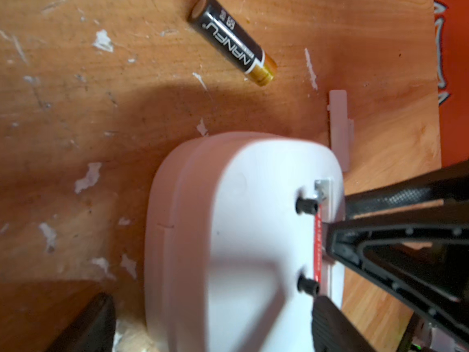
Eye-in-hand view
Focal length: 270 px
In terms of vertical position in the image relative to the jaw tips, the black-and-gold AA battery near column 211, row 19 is further up.
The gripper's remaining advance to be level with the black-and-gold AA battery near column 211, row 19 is 6.2 centimeters.
